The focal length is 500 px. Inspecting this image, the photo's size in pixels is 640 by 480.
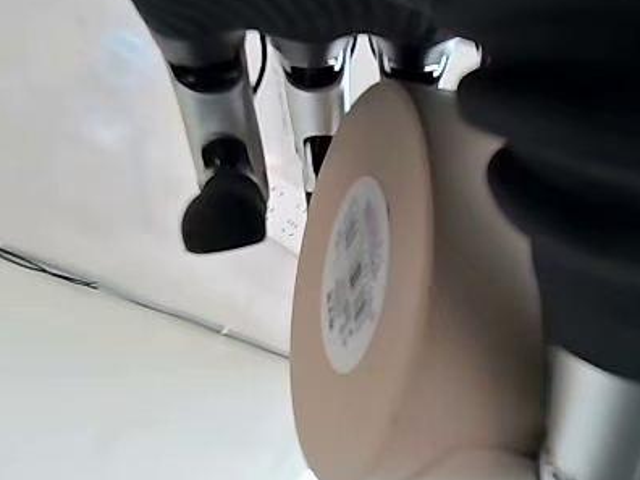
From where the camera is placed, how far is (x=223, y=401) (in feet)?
2.224

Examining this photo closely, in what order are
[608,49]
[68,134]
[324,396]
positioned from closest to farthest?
[608,49] → [324,396] → [68,134]

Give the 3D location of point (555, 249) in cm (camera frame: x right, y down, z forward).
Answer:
(3.1, 0.1, 6.5)

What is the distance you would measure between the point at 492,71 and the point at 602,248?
0.026 metres

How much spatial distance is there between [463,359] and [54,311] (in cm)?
56.5

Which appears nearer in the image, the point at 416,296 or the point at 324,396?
the point at 416,296

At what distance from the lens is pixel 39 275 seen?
555 millimetres

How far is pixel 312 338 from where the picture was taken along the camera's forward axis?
127 mm

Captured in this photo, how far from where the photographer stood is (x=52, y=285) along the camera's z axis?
56.0 centimetres

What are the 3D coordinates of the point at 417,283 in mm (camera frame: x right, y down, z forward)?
(16, 7, 83)

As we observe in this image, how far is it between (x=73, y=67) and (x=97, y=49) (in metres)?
0.031

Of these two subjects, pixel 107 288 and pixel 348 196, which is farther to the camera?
pixel 107 288

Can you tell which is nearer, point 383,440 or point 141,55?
point 383,440

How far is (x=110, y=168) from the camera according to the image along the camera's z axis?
0.603m

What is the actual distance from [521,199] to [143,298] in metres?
0.621

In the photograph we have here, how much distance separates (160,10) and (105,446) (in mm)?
620

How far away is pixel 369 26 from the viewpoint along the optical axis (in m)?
0.098

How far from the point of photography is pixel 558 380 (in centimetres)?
8.0

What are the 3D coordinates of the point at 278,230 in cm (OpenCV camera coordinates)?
(-5.4, -1.2, 68.3)

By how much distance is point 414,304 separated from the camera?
3.27 inches

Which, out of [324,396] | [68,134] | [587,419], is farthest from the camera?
[68,134]

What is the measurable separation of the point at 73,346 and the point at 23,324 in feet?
0.170

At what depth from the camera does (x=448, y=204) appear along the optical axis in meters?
0.084
